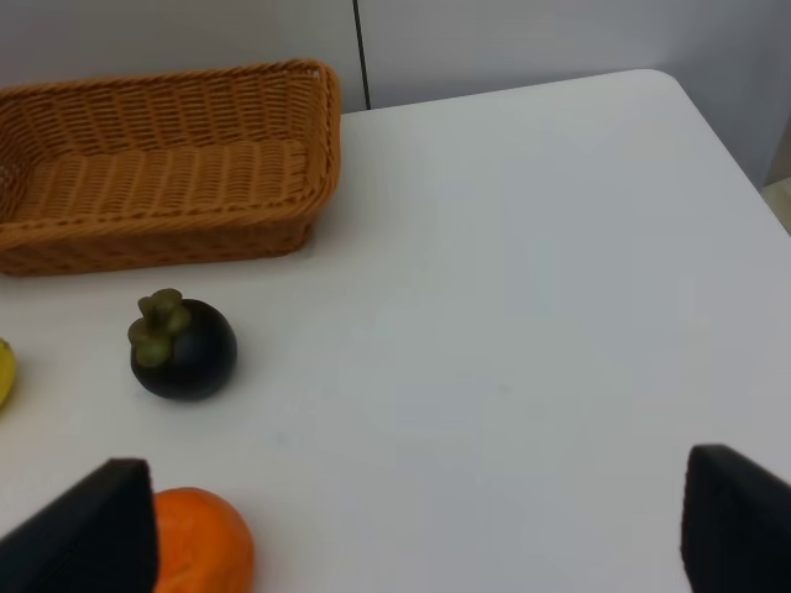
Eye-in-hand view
tool tip to the mangosteen near (183,349) along axis (mm): 299
the mangosteen near (183,349) L-R distance from jaws (mm; count right as positive): -127
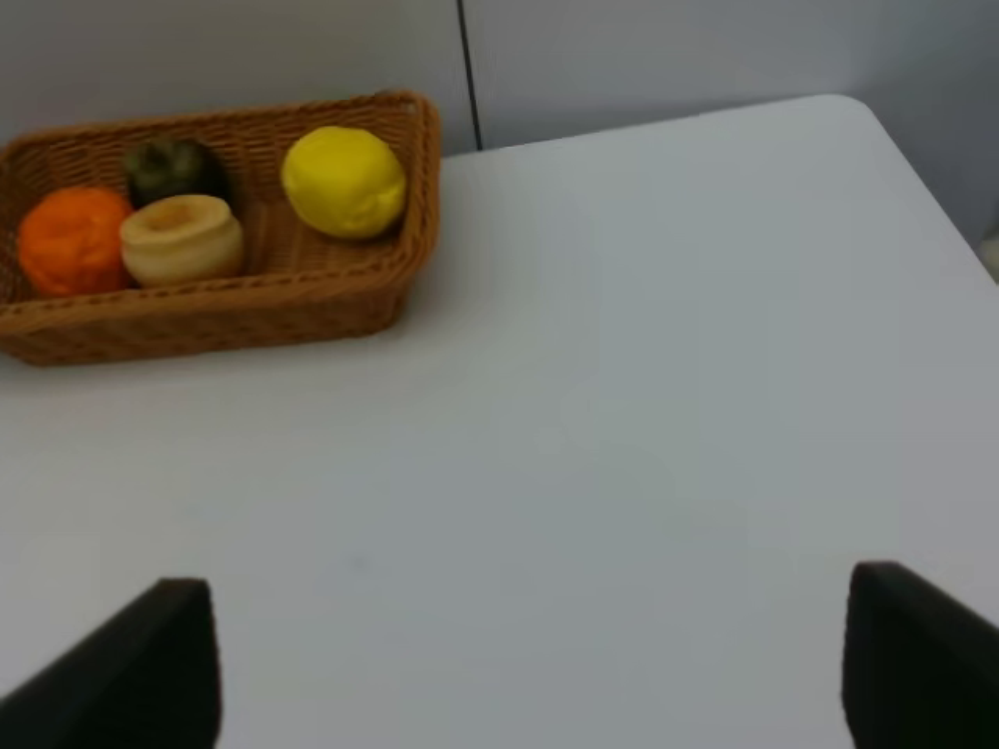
tool tip to the tan basket near (203,312) along axis (mm): 395
the tan basket near (203,312) L-R distance from jaws (mm; positive means right): -164
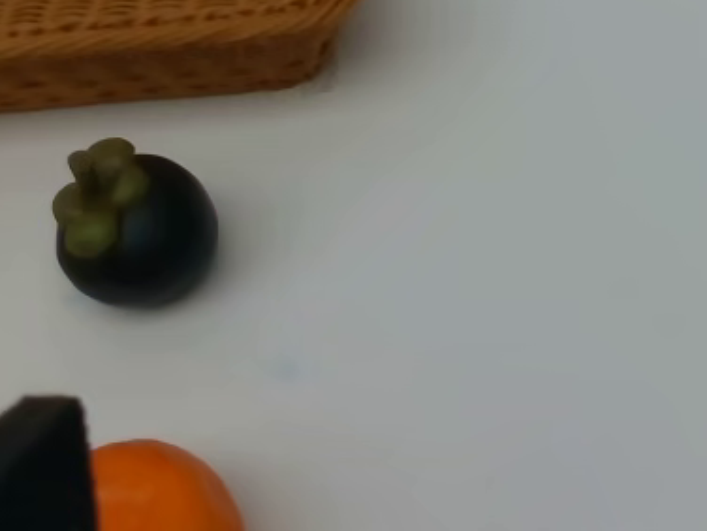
tool tip to the orange near (160,526) along axis (mm): 188
the orange near (160,526) L-R distance from jaws (mm; count right as positive): -96
